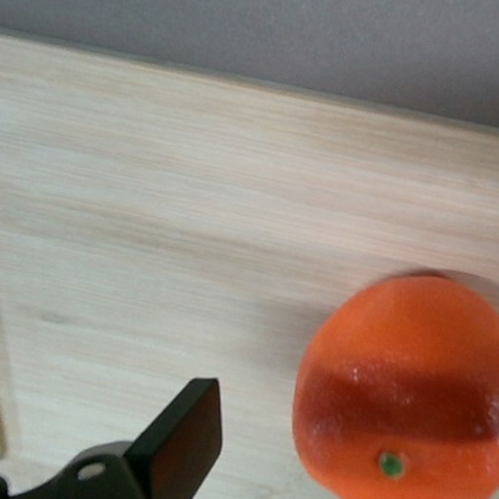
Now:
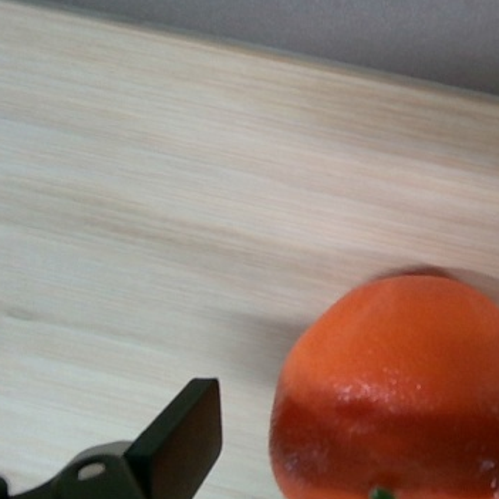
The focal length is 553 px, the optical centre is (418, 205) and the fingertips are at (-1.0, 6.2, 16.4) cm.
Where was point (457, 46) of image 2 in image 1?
[435, 80]
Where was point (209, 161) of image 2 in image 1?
[222, 180]
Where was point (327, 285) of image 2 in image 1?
[325, 288]
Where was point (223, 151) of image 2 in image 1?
[235, 172]
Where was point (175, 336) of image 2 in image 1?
[191, 336]
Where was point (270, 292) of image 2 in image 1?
[274, 295]
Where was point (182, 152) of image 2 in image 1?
[199, 173]
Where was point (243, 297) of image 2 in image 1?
[251, 300]
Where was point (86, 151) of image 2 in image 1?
[114, 173]
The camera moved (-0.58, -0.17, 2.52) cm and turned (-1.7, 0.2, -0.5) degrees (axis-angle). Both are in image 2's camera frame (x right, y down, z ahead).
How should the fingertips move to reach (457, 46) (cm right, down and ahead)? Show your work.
Match in image 1: (435, 80)
Lens distortion: small
Without the rotation = (435, 80) rotated by (1.7, -0.2, 0.5) degrees = (434, 63)
Parallax in x = 434 - 457 = -23 px
Pixels from centre = 434 - 418 = 16 px
Depth = (focal length * move right - pixels from centre * move ahead) / parallax = (553 * (-0.58) - 16 * 2.52) / (-23) = (-320.74 - 40.32) / (-23) = -361.06 / (-23) = 15.7 cm
Right of the camera = (x - centre x) * depth / focal length = (457 - 418) * 15.7 / 553 = 1.1 cm
Down from the camera = (y - centre y) * depth / focal length = (46 - 205) * 15.7 / 553 = -4.5 cm
Offset = (right, down, depth) - fingertips = (1.1, -4.5, 15.7) - (-1.0, 6.2, 16.4) = (2.1, -10.7, -0.7) cm
Would the fingertips close on that exact spot? no
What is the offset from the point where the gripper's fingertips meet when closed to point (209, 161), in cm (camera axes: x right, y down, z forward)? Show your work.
Match in image 1: (222, 180)
Lens distortion: small
Without the rotation = (222, 180) rotated by (1.7, -0.2, 0.5) degrees = (220, 162)
Parallax in x = 220 - 209 = 11 px
Pixels from centre = 220 - 418 = -198 px
Depth = (focal length * move right - pixels from centre * move ahead) / parallax = (553 * (-0.58) - (-198) * 2.52) / 11 = (-320.74 - (-498.96)) / 11 = 178.22 / 11 = 16.2 cm
Right of the camera = (x - centre x) * depth / focal length = (209 - 418) * 16.2 / 553 = -6.1 cm
Down from the camera = (y - centre y) * depth / focal length = (161 - 205) * 16.2 / 553 = -1.3 cm
Offset = (right, down, depth) - fingertips = (-6.1, -1.3, 16.2) - (-1.0, 6.2, 16.4) = (-5.1, -7.5, -0.2) cm
Would the fingertips close on that exact spot? no
